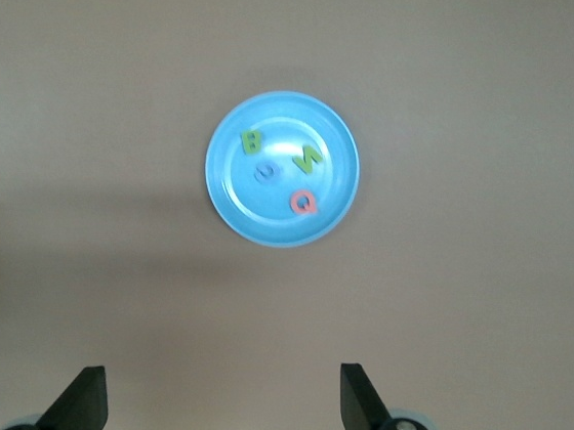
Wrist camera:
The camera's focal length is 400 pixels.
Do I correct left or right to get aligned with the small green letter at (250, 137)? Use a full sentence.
The small green letter at (250, 137) is positioned to the gripper's right.
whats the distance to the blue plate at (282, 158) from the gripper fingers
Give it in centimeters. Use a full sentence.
Distance from the claw tips to the blue plate at (282, 158) is estimated at 39.6 cm.
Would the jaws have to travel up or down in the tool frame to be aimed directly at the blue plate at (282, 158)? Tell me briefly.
Go up.
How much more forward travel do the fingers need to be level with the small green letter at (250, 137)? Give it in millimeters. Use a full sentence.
The small green letter at (250, 137) lies ahead of the gripper tips, along the gripper axis, by 375 mm.
